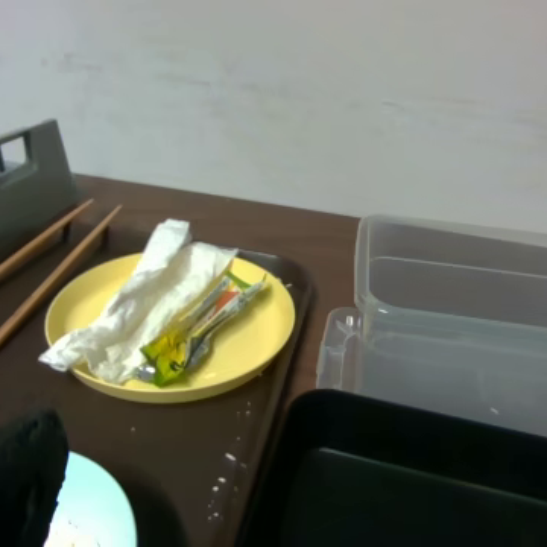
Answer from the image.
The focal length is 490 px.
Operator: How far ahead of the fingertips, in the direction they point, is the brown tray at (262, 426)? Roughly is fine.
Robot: 17 cm
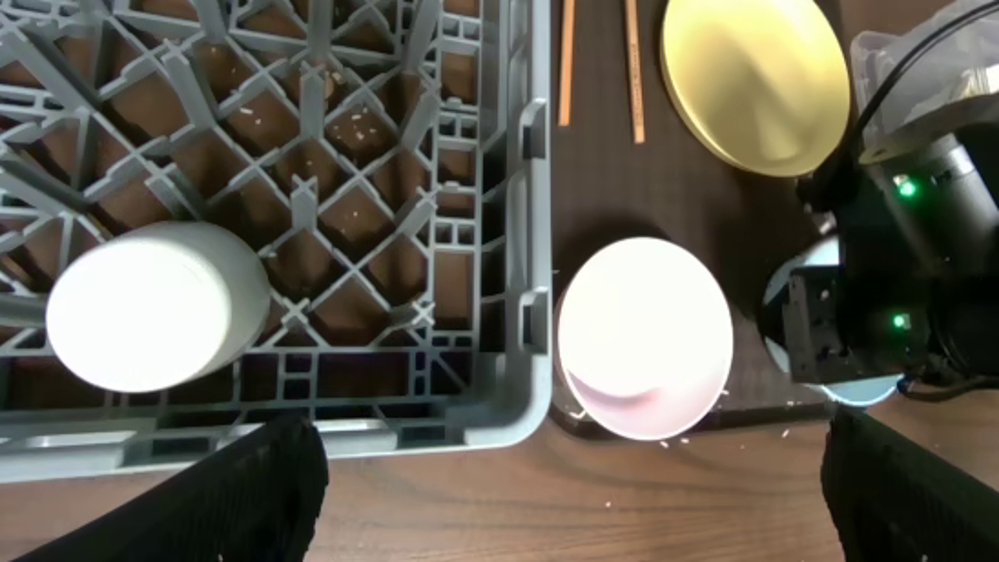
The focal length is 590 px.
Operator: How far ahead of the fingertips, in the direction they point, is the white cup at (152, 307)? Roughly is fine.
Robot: 11 cm
